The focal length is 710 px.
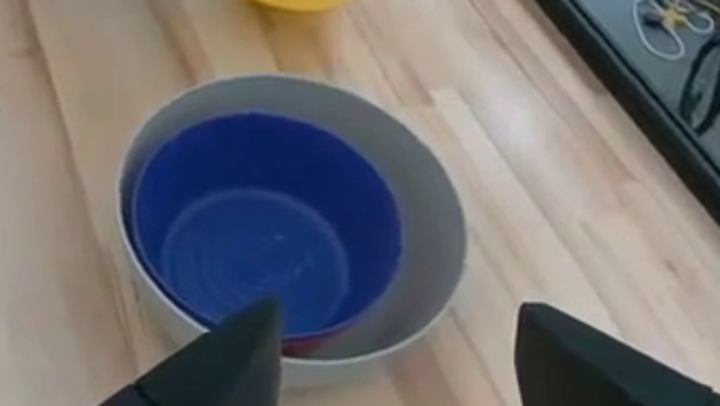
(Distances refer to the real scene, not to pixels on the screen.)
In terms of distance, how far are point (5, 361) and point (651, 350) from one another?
1.095 feet

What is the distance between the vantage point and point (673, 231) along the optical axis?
46.6 cm

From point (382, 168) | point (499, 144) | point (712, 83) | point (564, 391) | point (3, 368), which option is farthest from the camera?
point (712, 83)

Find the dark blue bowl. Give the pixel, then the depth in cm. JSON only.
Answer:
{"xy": [267, 235], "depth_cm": 35.5}

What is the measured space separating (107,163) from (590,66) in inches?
14.90

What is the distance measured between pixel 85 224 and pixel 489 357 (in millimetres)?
216

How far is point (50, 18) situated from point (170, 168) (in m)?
0.168

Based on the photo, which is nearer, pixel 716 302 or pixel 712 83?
pixel 716 302

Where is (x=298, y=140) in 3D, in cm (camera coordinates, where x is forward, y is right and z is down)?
(35.3, -3.1, -3.2)

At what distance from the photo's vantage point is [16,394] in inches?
11.37

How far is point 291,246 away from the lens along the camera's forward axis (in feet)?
1.162

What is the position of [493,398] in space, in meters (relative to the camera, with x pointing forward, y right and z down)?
(0.349, 0.066, 0.097)

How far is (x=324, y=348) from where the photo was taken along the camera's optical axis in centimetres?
31.1

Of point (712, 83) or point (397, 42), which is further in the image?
point (712, 83)

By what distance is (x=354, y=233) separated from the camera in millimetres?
351

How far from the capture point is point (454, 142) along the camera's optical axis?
0.458 meters

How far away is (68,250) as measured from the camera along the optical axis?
333mm

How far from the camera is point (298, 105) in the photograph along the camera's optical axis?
0.364m
